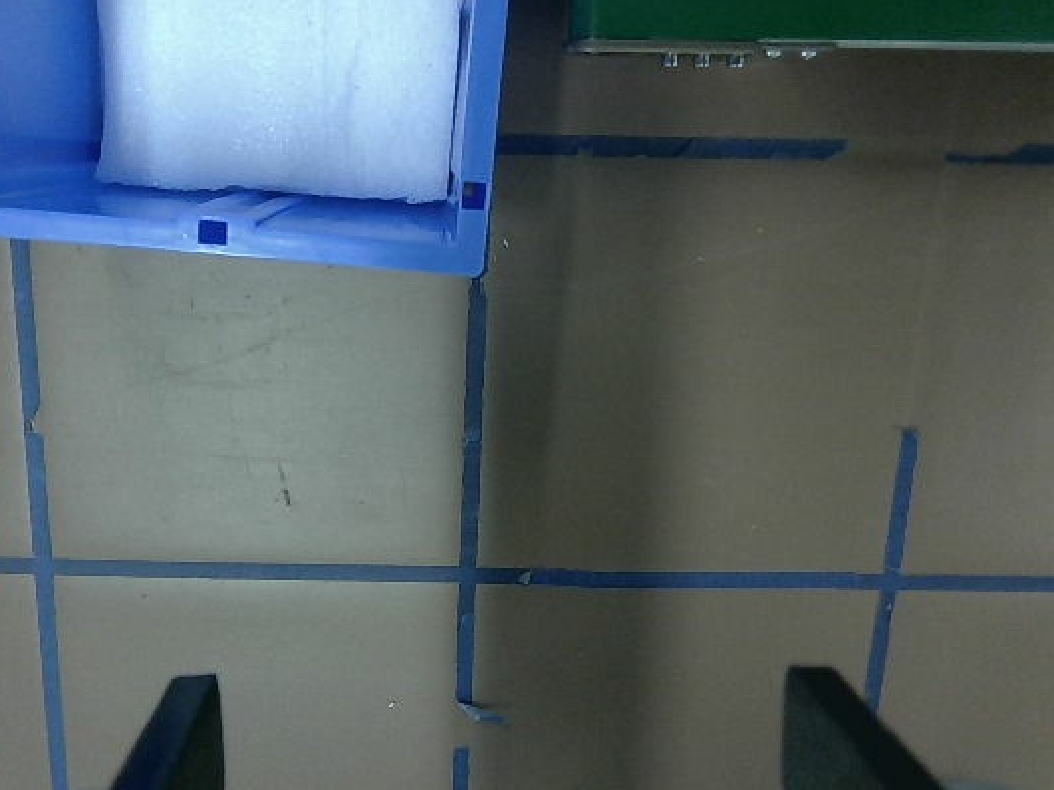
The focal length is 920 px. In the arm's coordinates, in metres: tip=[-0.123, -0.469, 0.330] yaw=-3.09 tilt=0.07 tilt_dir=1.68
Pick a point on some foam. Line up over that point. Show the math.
Foam: at (280, 18)
Spot straight below the gripper: (448, 354)
Gap right in the picture ≈ -0.075 m
Gap up in the picture ≈ 0.165 m
Picture right, in the arm's axes = (cos(yaw), sin(yaw)) = (cos(-3.09), sin(-3.09)) = (-0.999, -0.052)
Picture up, in the arm's axes = (-sin(yaw), cos(yaw)) = (0.052, -0.999)
Move = gap right × picture right + gap up × picture up = -0.075 × (-0.999, -0.052) + 0.165 × (0.052, -0.999) = (0.084, -0.161) m
New position = tip + move = (-0.123, -0.469) + (0.084, -0.161) = (-0.039, -0.630) m
Length of the move = √(0.084² + (-0.161)²) = 0.182 m
Already lined up (within 0.02 m)? 0.182 ≥ 0.02, so no
